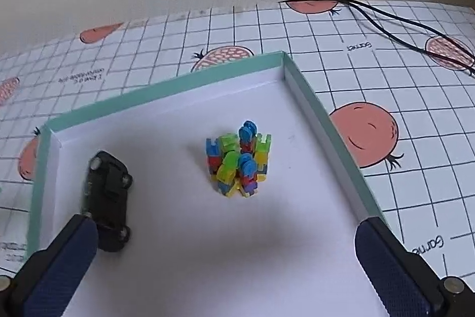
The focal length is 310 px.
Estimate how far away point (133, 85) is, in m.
0.316
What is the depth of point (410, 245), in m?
0.169
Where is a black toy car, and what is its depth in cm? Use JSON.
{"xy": [106, 186], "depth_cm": 21.1}
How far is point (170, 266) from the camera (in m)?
0.188
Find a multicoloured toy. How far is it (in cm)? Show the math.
Pixel: (236, 158)
Opposite edges: (207, 158), (267, 158)
Size in pixels = 267 − 207 = 60 px
True size ≈ 3.8 cm
Depth = focal length × true size / size in pixels = 310 × 3.8 / 60 = 19.6 cm
